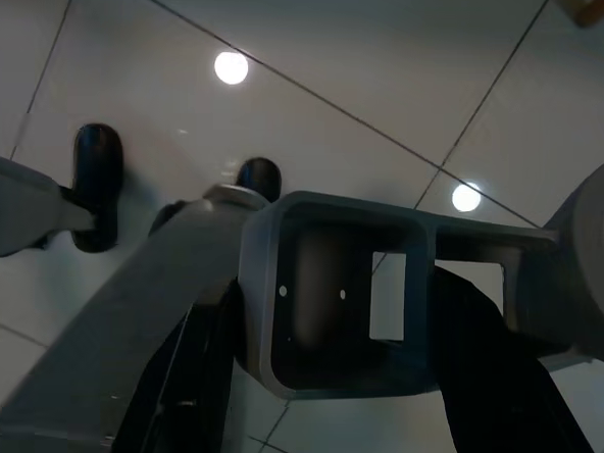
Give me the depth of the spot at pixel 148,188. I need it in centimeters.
The depth is 63.7 centimeters.
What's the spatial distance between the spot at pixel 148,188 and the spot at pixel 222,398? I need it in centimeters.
About 59.8 centimeters apart.
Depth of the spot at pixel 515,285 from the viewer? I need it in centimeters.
Roughly 12.6 centimeters.
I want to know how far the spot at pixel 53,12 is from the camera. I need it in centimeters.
Close to 60.4 centimeters.
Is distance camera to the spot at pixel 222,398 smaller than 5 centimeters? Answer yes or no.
no
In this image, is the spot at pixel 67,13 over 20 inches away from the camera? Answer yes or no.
yes
